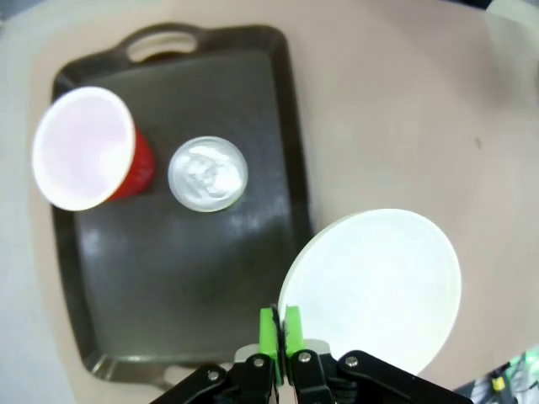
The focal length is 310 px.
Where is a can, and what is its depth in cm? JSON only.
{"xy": [208, 173], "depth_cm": 21.8}
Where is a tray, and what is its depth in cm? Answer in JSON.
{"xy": [194, 279], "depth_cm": 31.6}
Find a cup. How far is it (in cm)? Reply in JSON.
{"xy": [88, 151], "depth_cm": 21.7}
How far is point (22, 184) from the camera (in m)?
0.294
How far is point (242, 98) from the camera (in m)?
0.320
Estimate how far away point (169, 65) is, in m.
0.312
